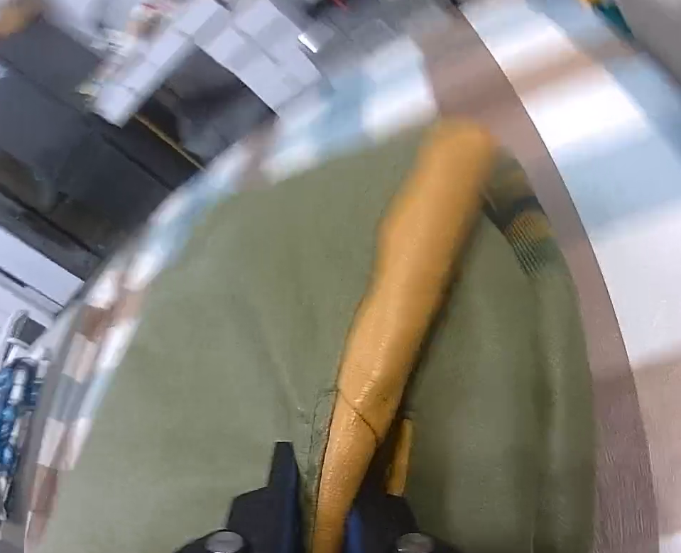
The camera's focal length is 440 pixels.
Compute the depth of the point at (489,388) in camera coordinates. Use feet. 0.4ft
Compute the depth of the point at (286,13) in camera coordinates. Use feet. 4.6ft
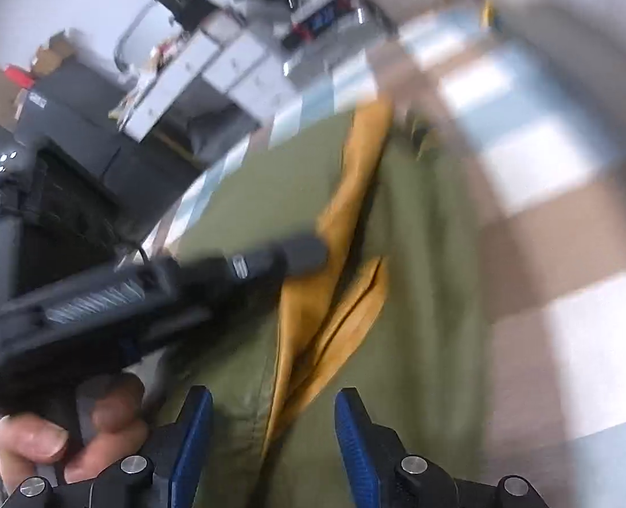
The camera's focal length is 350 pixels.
Compute the depth of the point at (555,430) in camera coordinates. Use feet. 0.3ft
Compute the depth of the point at (374,90) in camera coordinates. Use feet. 1.2ft
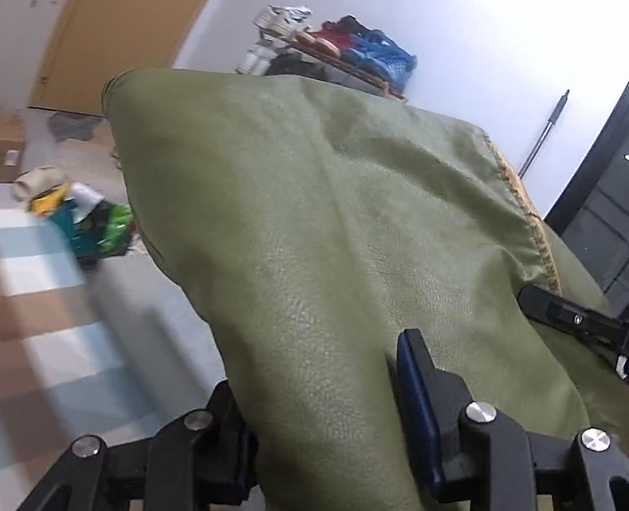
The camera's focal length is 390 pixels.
Compute the depth of the point at (236,487) in camera coordinates. Use feet. 0.2ft
Compute the depth of the point at (588,138) in camera coordinates. Use feet. 3.7ft
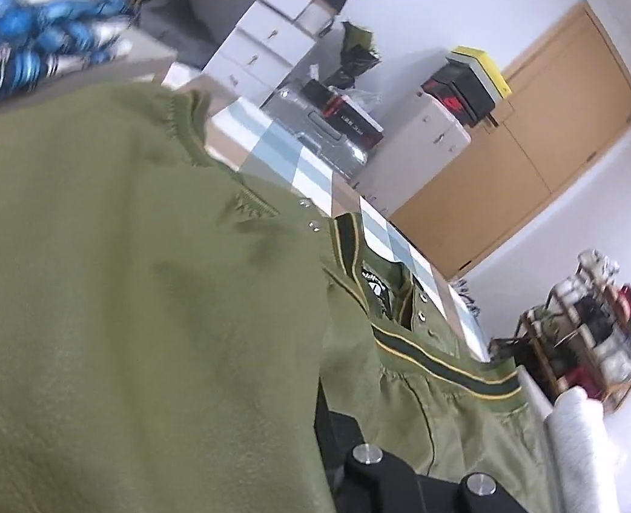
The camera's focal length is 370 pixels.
Compute the depth of the point at (307,143) in camera coordinates. Use feet. 4.8ft
Compute the depth of the point at (134,501) in camera coordinates. Use feet. 0.2ft
